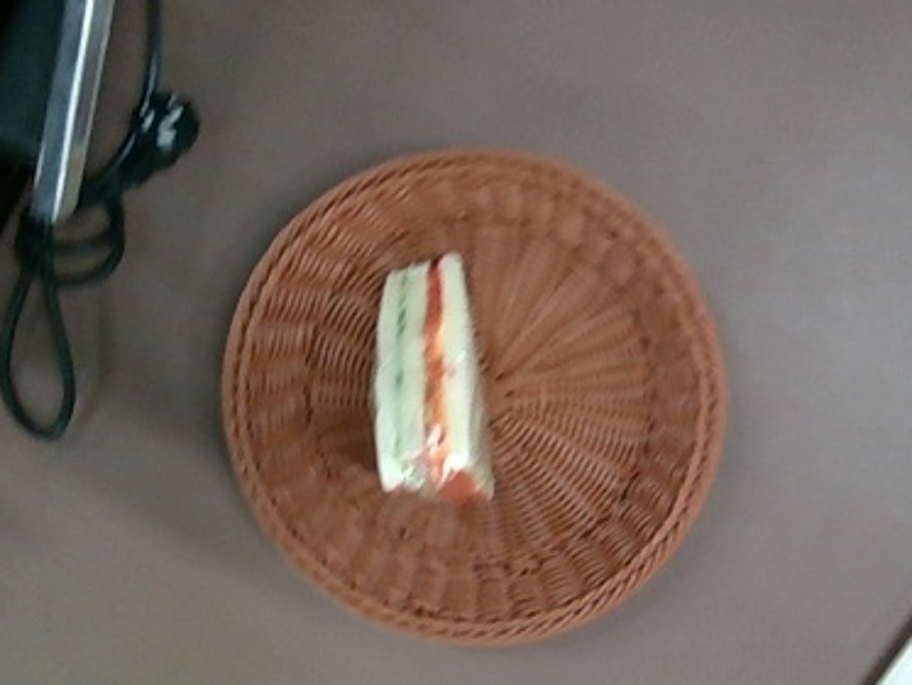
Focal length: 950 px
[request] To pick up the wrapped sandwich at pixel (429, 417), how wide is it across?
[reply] roughly 56 millimetres
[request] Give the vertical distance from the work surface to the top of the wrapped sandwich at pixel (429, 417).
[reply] roughly 126 millimetres
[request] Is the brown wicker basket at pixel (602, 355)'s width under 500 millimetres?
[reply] yep
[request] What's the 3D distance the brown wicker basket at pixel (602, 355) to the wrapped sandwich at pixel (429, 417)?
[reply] roughly 134 millimetres
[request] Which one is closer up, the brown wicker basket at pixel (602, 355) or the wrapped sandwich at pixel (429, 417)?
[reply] the wrapped sandwich
